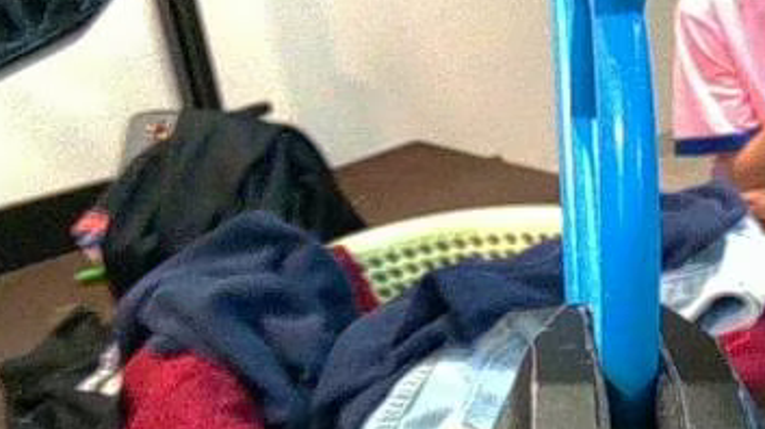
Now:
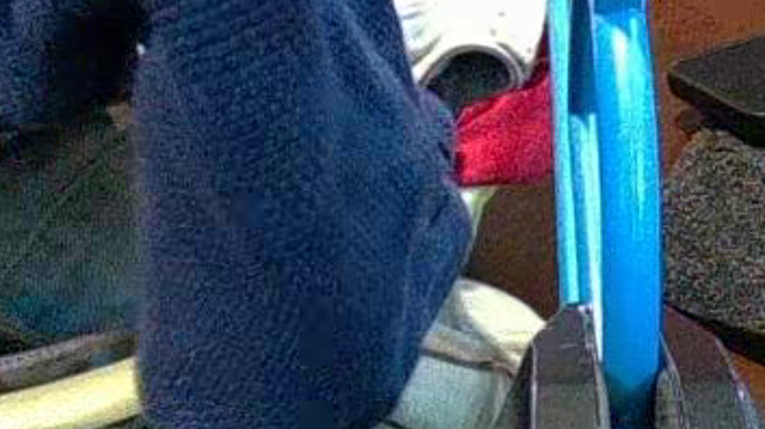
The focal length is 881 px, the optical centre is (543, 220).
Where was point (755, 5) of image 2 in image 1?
out of view
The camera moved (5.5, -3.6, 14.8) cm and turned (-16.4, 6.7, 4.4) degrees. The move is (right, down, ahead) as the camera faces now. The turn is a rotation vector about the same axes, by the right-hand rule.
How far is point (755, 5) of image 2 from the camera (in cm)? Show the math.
In image 1: out of view, so can't triangulate
Depth by eye ≈ 48.8 cm
